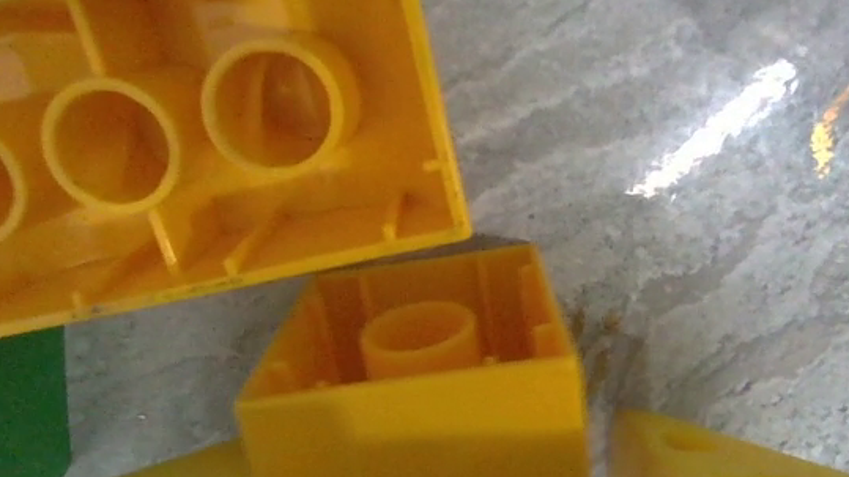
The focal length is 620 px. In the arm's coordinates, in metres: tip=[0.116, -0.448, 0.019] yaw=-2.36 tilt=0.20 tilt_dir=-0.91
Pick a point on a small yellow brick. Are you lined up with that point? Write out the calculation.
Small yellow brick: at (427, 468)
Where the gripper would land: (473, 443)
Gap right in the image ≈ -0.005 m
Gap up in the image ≈ 0.019 m (as if seen from straight overhead; perspective puts the point's pixel below the landing spot)
Image right, in the arm's axes = (cos(yaw), sin(yaw)) = (cos(-2.36), sin(-2.36)) = (-0.710, -0.704)
Image up, in the arm's axes = (-sin(yaw), cos(yaw)) = (0.704, -0.710)
Move = gap right * image right + gap up * image up = -0.005 * (-0.710, -0.704) + 0.019 * (0.704, -0.710) = (0.017, -0.010) m
Goal = tip + move = (0.116, -0.448) + (0.017, -0.010) = (0.133, -0.458) m
Distance to move = sqrt(0.017^2 + (-0.010)^2) = 0.01972 m
Lined up (within 0.02 m)? 0.01972 < 0.02, so yes
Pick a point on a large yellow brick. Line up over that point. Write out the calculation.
Large yellow brick: at (191, 151)
Where the gripper would land: (473, 443)
Gap right in the image ≈ -0.028 m
Gap up in the image ≈ 0.048 m
Image right, in the arm's axes = (cos(yaw), sin(yaw)) = (cos(-2.36), sin(-2.36)) = (-0.710, -0.704)
Image up, in the arm's axes = (-sin(yaw), cos(yaw)) = (0.704, -0.710)
Move = gap right * image right + gap up * image up = -0.028 * (-0.710, -0.704) + 0.048 * (0.704, -0.710) = (0.054, -0.014) m
Goal = tip + move = (0.116, -0.448) + (0.054, -0.014) = (0.170, -0.462) m
Distance to move = sqrt(0.054^2 + (-0.014)^2) = 0.056 m
Lined up before the move (within 0.02 m)? 0.056 >= 0.02, so no
